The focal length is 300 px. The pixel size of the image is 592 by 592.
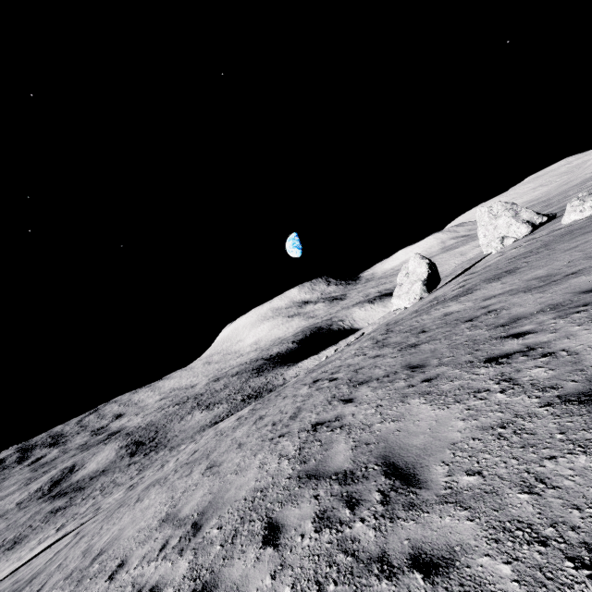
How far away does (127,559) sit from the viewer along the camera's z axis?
5.97 metres

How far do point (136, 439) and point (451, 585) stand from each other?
96.0 m

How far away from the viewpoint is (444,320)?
11180 millimetres

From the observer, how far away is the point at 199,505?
253 inches

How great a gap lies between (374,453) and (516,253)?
62.2 feet

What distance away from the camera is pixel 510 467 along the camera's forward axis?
3.07 meters

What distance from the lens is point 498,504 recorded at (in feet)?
8.98

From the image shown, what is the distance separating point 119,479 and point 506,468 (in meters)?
60.7

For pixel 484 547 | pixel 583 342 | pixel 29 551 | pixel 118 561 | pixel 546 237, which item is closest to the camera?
pixel 484 547

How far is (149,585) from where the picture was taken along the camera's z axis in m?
4.48

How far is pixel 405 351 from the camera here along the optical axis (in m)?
9.84

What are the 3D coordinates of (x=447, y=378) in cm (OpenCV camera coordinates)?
(298, 163, 583)

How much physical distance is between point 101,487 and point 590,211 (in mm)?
69094

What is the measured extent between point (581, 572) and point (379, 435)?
3255 millimetres

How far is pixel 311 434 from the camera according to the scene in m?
6.86

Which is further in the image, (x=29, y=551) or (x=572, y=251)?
(x=29, y=551)

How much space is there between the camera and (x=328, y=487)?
4406 mm

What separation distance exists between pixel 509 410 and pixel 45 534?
2118 inches

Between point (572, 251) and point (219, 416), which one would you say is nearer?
point (572, 251)

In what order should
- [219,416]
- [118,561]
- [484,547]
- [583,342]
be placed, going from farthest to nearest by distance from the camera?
[219,416] > [118,561] > [583,342] > [484,547]

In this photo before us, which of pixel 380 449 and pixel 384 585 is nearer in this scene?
pixel 384 585

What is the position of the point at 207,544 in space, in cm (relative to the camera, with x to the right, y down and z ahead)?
(-139, 391, 466)

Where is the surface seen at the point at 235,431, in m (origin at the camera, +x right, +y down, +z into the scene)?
(-2.70, 6.03, 13.18)
